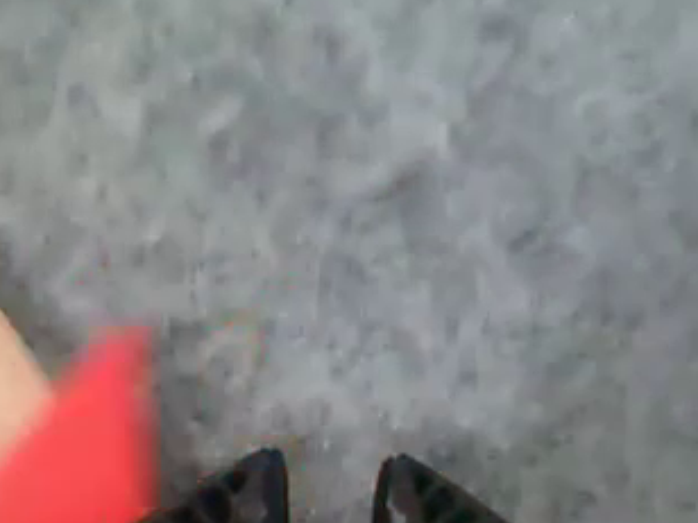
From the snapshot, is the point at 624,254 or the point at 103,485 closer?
the point at 103,485

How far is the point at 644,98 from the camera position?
0.491 feet

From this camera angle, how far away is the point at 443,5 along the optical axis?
14.3cm

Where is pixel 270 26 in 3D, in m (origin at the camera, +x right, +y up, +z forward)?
(-0.010, 0.031, 0.136)

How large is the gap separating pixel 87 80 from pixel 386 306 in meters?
0.048

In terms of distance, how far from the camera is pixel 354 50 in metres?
0.139

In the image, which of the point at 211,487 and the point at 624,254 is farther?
the point at 624,254

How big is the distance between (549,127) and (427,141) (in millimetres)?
18

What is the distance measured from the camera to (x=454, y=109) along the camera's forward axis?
142 millimetres

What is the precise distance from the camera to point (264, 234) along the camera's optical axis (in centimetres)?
13.5

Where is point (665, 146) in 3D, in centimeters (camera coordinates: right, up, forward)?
(4.6, 1.7, 15.0)

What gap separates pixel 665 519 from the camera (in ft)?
0.481

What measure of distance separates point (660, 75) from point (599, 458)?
0.056m

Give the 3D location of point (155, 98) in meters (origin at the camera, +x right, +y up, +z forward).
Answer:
(-0.025, 0.021, 0.132)

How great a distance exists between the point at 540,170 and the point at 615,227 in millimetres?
14

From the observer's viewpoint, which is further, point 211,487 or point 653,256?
point 653,256

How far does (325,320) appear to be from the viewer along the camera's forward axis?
0.136 meters

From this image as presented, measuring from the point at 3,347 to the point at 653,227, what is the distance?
9.1cm

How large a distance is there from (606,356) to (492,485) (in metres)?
0.025

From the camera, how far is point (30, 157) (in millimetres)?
128

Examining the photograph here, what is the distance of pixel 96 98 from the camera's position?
0.428ft
